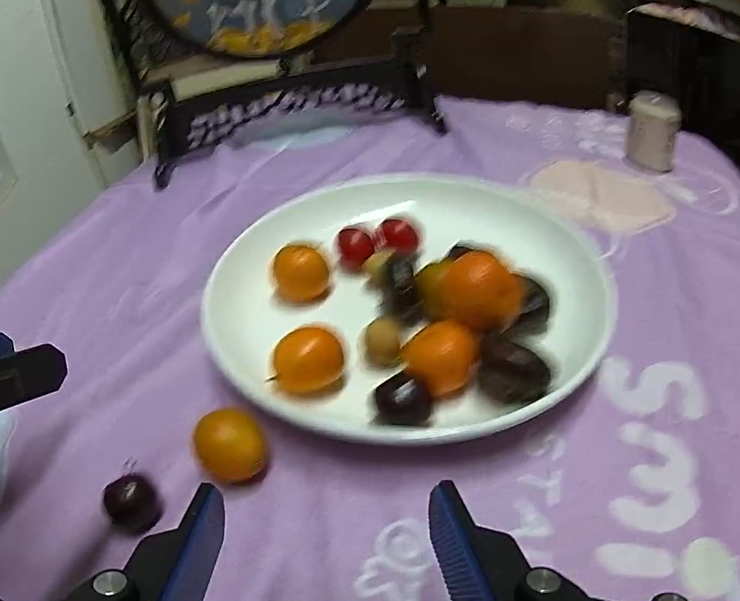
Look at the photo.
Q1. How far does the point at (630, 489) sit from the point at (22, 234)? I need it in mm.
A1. around 1513 millimetres

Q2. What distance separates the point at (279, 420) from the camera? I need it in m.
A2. around 0.24 metres

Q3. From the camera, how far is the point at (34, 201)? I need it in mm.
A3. around 1125 millimetres

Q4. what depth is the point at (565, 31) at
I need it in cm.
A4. around 98 centimetres

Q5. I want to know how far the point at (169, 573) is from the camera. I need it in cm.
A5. around 7 centimetres

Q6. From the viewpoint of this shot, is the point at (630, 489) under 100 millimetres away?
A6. no

